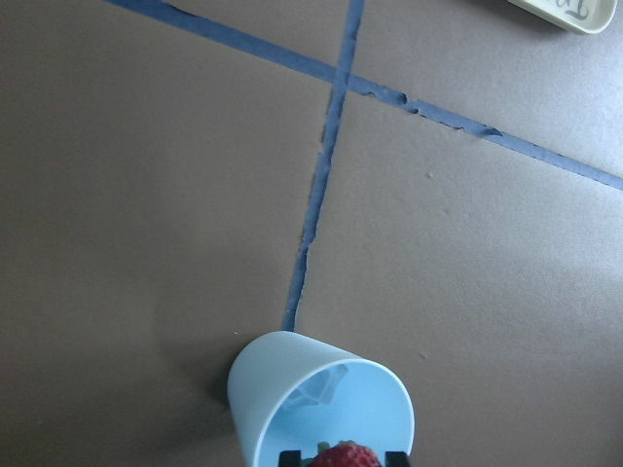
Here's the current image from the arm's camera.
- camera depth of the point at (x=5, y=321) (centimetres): 20.8
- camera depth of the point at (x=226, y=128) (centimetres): 24.4
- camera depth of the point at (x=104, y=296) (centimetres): 22.5
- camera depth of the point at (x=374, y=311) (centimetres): 29.5
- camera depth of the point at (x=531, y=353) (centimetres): 36.2
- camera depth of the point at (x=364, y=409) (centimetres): 23.3
